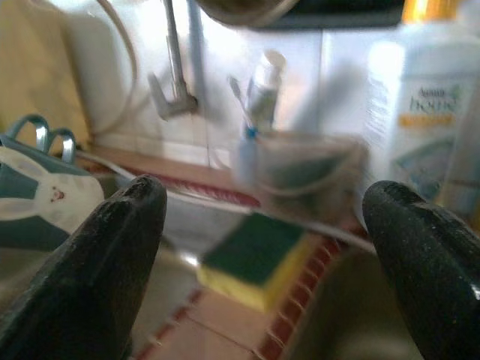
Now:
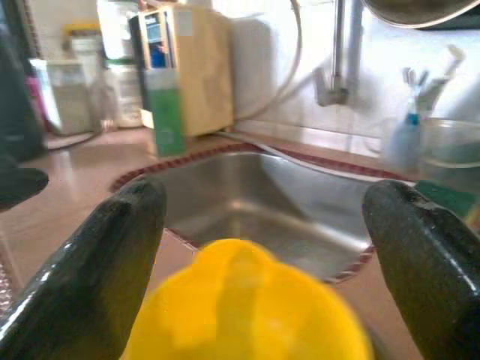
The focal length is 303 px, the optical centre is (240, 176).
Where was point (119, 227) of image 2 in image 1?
on the gripper
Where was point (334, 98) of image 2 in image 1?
[181, 109]
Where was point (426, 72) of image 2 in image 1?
[251, 81]
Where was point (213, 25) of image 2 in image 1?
[32, 19]
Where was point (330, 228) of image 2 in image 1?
[194, 257]
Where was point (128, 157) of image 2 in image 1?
out of view
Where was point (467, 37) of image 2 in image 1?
[297, 39]
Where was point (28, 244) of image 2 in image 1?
out of view
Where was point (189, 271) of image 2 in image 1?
out of view
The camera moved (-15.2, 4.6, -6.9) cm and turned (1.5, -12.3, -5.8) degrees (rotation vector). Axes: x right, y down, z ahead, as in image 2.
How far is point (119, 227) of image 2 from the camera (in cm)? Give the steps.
Match in image 1: it moves with the camera, so can't triangulate
Depth ≈ 6.8 cm
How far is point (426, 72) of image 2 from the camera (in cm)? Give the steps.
Match in image 1: (251, 81)
Lens distortion: small
Without the rotation = (251, 81) rotated by (-1.5, 12.3, 5.8) degrees = (327, 92)
Disparity in x = 327 - 426 = -99 px
Pixels from centre = 327 - 240 = 87 px
Depth = (focal length · move right - pixels from centre · move ahead) / disparity = (303 · (-15.2) - 87 · (-6.9)) / (-99) = (-4605.6 - (-600.3)) / (-99) = -4005.3 / (-99) = 40.5 cm
